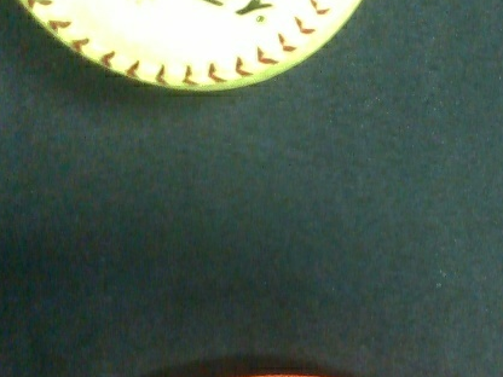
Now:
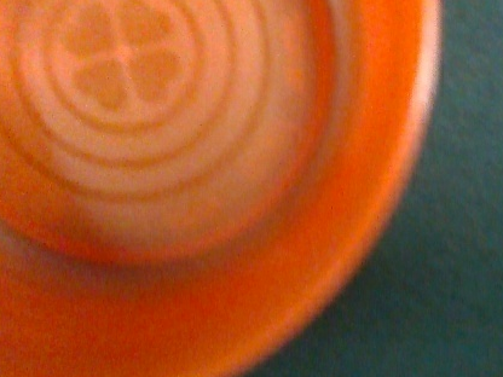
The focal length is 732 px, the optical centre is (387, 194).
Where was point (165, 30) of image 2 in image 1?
out of view
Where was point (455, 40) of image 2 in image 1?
out of view
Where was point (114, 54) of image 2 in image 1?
out of view
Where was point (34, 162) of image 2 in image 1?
out of view
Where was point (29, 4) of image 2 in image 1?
out of view
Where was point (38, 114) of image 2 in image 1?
out of view
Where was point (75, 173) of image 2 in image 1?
out of view
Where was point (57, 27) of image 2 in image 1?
out of view
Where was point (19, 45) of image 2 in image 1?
out of view
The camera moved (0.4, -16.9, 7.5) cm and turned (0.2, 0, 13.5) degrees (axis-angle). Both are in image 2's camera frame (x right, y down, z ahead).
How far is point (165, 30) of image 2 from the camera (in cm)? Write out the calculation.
In image 1: out of view, so can't triangulate
Depth by eye ≈ 14.9 cm
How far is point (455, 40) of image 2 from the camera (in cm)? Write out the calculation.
In image 1: out of view, so can't triangulate
Depth by eye ≈ 15.1 cm
